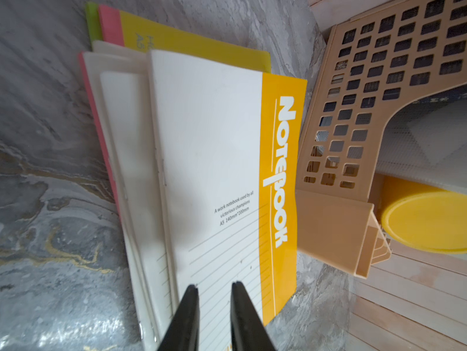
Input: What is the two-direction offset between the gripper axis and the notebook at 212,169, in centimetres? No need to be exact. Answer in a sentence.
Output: Translate 0 cm to the left and 4 cm up.
